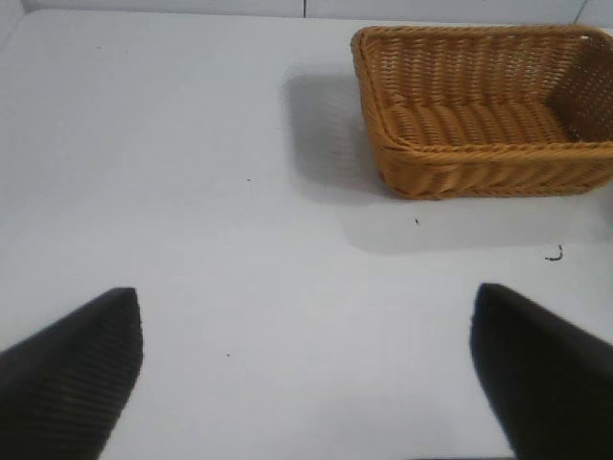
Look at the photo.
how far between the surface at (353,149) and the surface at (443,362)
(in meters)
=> 0.237 m
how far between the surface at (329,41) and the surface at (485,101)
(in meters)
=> 0.218 m
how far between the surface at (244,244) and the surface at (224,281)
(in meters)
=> 0.040 m
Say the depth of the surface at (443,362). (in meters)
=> 0.380 m
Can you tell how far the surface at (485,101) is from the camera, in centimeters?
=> 56.1 cm
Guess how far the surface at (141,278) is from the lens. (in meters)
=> 0.410 m
